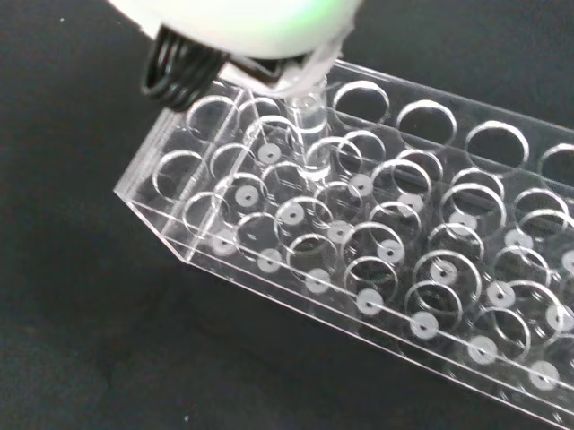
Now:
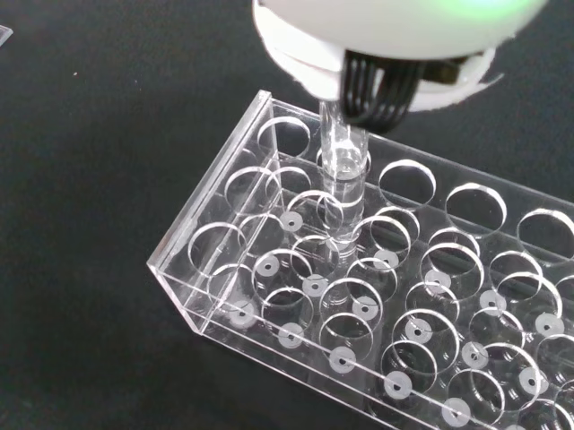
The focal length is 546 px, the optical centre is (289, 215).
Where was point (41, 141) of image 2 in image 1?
[31, 86]
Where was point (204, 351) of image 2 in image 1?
[192, 279]
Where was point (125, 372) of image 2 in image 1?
[117, 298]
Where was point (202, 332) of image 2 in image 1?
[188, 261]
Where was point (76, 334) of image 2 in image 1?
[72, 266]
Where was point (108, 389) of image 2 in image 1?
[102, 314]
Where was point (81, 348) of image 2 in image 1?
[76, 278]
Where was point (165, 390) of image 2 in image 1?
[154, 313]
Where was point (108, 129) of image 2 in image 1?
[93, 71]
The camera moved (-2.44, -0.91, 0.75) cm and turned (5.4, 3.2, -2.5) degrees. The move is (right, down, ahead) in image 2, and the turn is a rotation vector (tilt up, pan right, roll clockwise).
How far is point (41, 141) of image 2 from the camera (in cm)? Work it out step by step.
Same point in image 1: (31, 86)
Lens distortion: small
Corrected for the turn = (31, 86) rotated by (-5.4, -3.2, 2.5) degrees = (3, 125)
Disparity in x = 3 − 41 = -38 px
Pixels from centre = 3 − 289 = -286 px
Depth = (focal length × move right − pixels from centre × move ahead) / disparity = (546 × (-2.44) − (-286) × 0.75) / (-38) = (-1332.24 − (-214.5)) / (-38) = -1117.74 / (-38) = 29.4 cm
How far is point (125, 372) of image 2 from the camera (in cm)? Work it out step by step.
Same point in image 1: (117, 298)
Lens distortion: small
Corrected for the turn = (117, 298) rotated by (-5.4, -3.2, 2.5) degrees = (74, 345)
Disparity in x = 74 − 125 = -51 px
Pixels from centre = 74 − 289 = -215 px
Depth = (focal length × move right − pixels from centre × move ahead) / disparity = (546 × (-2.44) − (-215) × 0.75) / (-51) = (-1332.24 − (-161.25)) / (-51) = -1170.99 / (-51) = 23.0 cm
